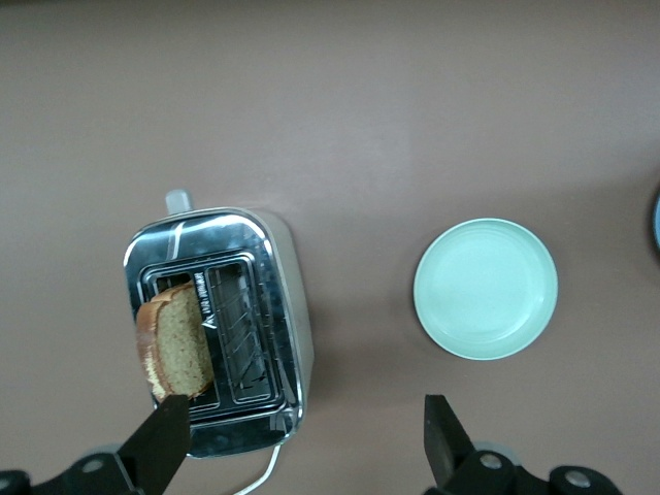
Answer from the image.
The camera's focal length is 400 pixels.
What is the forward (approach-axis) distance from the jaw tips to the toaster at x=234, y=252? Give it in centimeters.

Approx. 22.5 centimeters.

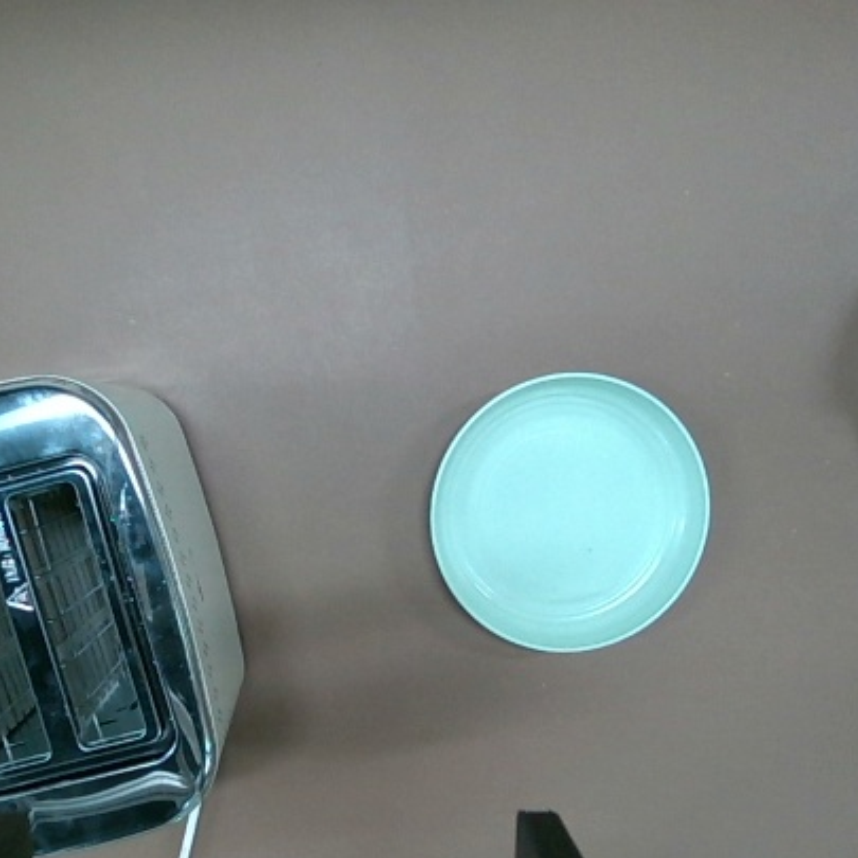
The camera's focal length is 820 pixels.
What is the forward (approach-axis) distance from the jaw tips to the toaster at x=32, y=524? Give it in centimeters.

Approx. 26.2 centimeters.

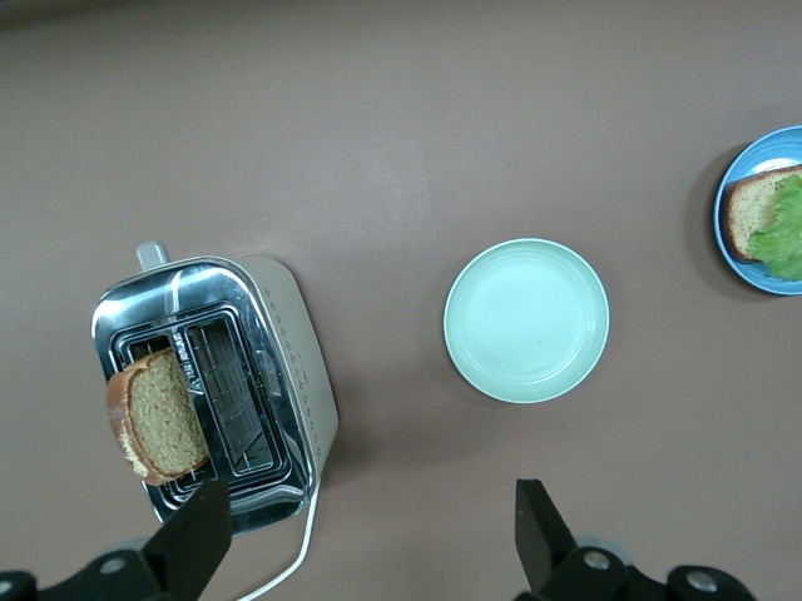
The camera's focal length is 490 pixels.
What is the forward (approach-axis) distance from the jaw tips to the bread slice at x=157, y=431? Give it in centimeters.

Approx. 22.6 centimeters.

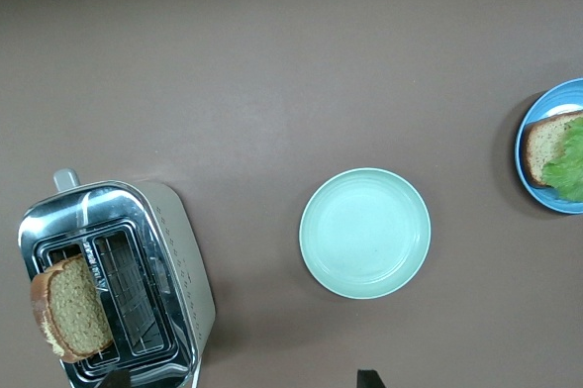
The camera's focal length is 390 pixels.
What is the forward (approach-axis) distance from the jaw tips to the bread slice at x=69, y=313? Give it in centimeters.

Approx. 22.6 centimeters.

